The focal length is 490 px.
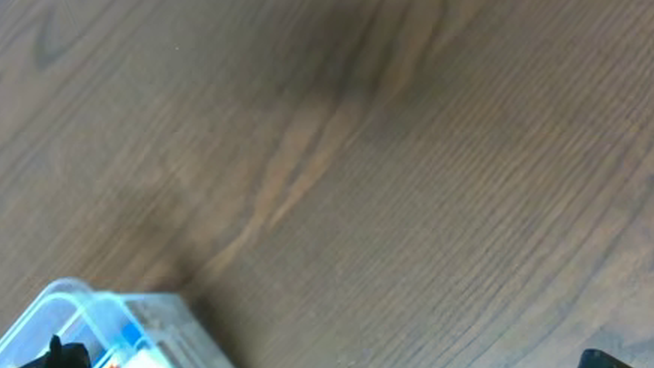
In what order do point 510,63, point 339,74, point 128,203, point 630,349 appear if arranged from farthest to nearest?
point 128,203
point 339,74
point 510,63
point 630,349

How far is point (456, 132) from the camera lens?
301 millimetres

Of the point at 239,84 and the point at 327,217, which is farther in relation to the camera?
the point at 239,84

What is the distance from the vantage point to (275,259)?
0.328m

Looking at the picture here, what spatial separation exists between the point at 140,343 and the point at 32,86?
27.1cm

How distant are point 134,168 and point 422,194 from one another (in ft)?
0.725

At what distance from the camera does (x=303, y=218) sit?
1.066ft

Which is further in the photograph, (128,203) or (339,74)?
(128,203)

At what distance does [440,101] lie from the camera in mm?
307

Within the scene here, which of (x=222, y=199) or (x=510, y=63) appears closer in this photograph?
(x=510, y=63)

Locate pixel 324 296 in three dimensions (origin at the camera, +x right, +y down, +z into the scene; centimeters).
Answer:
(-0.1, 7.3, 31.2)

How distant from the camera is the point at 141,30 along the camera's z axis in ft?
1.289

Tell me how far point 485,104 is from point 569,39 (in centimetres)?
5.9

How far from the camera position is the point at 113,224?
37.5cm

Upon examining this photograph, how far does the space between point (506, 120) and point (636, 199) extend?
83mm

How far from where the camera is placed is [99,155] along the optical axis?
389 millimetres

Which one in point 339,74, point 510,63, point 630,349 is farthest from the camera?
point 339,74

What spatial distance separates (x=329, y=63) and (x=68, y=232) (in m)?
0.247

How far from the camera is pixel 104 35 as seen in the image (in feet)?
1.329

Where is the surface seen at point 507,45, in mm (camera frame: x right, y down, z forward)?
(110, -84, 298)

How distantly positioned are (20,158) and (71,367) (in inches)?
15.57

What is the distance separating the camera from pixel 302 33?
0.346m

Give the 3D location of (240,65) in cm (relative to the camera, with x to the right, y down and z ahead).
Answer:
(-6.2, -8.6, 35.9)
